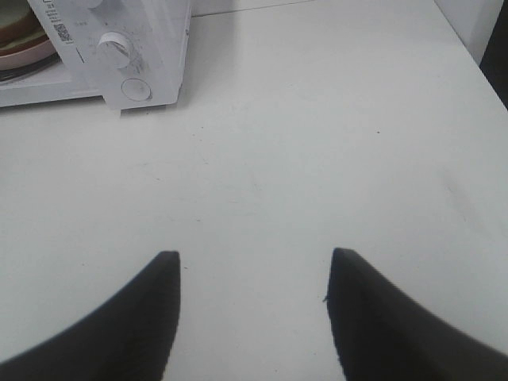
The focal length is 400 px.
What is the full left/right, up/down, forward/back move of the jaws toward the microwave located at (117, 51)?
Head 145 millimetres left, 43 millimetres up and 368 millimetres forward.
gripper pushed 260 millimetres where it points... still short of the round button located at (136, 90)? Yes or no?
yes
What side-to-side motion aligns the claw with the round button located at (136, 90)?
That's 141 millimetres left.
